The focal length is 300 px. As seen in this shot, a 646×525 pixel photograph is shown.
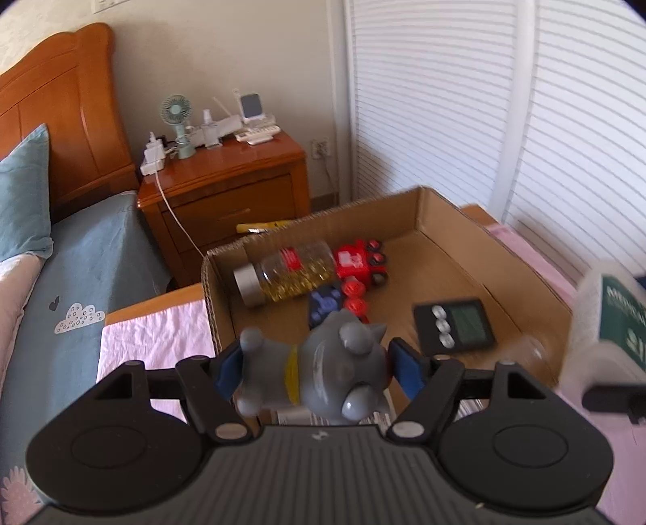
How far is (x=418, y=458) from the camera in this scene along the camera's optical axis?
0.049m

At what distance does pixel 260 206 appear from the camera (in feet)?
2.706

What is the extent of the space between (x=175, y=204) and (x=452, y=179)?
73.1cm

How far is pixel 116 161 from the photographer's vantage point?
712 millimetres

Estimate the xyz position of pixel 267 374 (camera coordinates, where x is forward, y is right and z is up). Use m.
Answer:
(0.119, -0.022, -0.043)

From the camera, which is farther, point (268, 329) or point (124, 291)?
point (124, 291)

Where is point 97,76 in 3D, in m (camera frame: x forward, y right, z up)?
(0.554, -0.646, 0.569)

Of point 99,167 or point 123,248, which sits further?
point 99,167

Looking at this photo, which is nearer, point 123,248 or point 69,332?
point 69,332

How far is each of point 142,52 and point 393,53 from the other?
81.9cm

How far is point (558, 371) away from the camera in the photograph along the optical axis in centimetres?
18.4

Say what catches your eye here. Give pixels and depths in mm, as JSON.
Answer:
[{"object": "cardboard box", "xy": [436, 210], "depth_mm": 309}, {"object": "black timer", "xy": [454, 323], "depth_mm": 233}, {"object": "grey toy animal", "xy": [323, 372], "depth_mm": 113}]

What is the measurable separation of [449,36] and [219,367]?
780 millimetres

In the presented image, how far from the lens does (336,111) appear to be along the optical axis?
1.094 metres

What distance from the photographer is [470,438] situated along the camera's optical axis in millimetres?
52

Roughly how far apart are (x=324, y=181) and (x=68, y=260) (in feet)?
3.480

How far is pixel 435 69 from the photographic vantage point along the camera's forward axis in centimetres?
59.6

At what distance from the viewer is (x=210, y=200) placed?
0.743 meters
